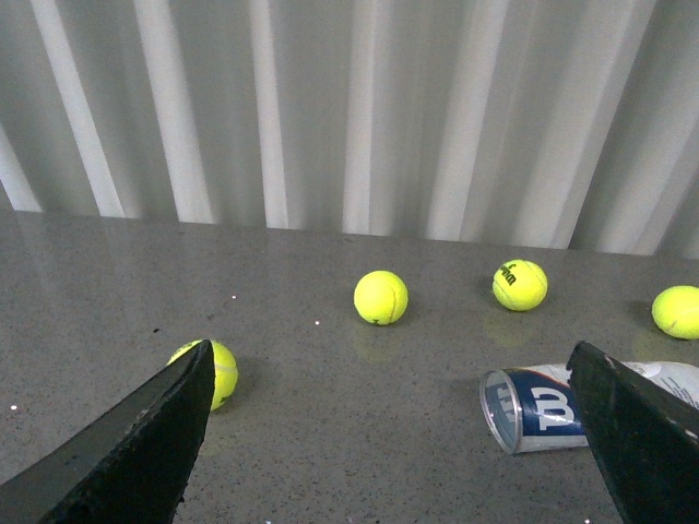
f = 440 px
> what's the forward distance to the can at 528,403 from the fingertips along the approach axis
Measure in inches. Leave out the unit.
7.4
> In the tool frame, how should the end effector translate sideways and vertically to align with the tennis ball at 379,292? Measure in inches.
right 1.1; down 8.5
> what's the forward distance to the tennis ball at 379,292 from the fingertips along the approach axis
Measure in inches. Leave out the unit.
14.2
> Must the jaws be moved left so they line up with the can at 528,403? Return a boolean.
False
